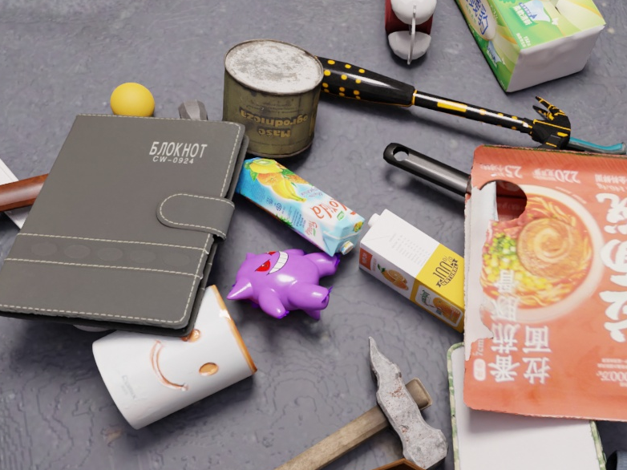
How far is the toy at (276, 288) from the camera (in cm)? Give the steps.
Opposite edges: (228, 293), (329, 293)
Actual size ≈ 9.0 cm
Size in pixels = 329 − 228 = 101 px
Focal length ≈ 740 px
Distance from the camera = focal length × actual size ÷ size in pixels = 740 × 9.0 ÷ 101 = 65.9 cm
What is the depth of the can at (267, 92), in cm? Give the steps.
Opposite edges: (272, 39), (272, 158)
Actual size ≈ 11.2 cm
Size in pixels = 158 − 39 = 119 px
Distance from the camera = focal length × actual size ÷ size in pixels = 740 × 11.2 ÷ 119 = 69.6 cm
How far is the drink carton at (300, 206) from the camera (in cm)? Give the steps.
Opposite edges: (242, 167), (356, 243)
Actual size ≈ 12.6 cm
Size in pixels = √((356 − 242)² + (243 − 167)²) = 137 px
Distance from the camera = focal length × actual size ÷ size in pixels = 740 × 12.6 ÷ 137 = 68.1 cm
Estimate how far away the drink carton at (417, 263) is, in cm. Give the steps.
Opposite edges: (360, 238), (464, 305)
Actual size ≈ 11.2 cm
Size in pixels = √((464 − 360)² + (305 − 238)²) = 124 px
Distance from the camera = focal length × actual size ÷ size in pixels = 740 × 11.2 ÷ 124 = 66.8 cm
